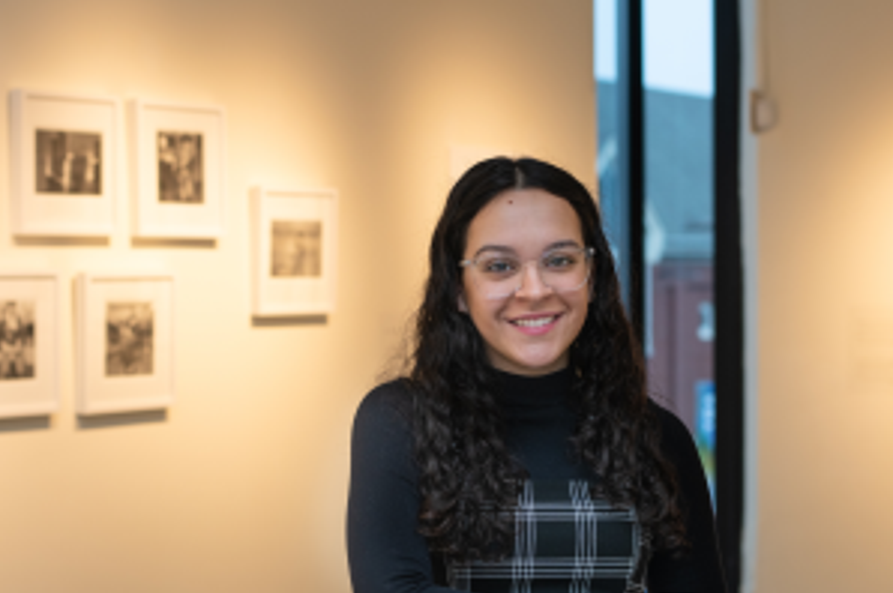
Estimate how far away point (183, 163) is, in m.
4.81
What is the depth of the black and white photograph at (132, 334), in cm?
472.7
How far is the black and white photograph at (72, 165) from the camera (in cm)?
452.0
